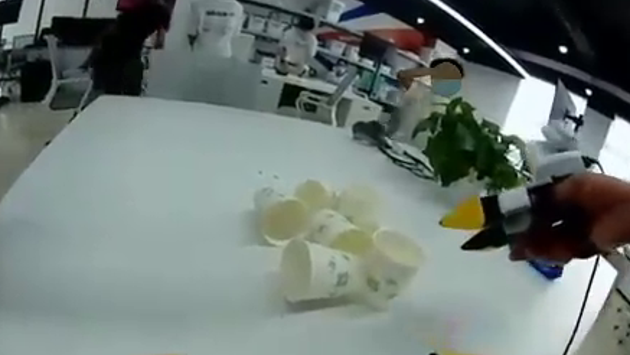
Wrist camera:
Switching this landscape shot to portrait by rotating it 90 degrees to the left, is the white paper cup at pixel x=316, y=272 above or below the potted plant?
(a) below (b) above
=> (a) below
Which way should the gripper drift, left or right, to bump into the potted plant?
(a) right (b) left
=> (a) right
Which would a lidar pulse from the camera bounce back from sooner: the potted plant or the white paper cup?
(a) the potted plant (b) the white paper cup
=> (b) the white paper cup
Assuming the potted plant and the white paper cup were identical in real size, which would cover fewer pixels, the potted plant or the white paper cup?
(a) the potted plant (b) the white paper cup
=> (a) the potted plant
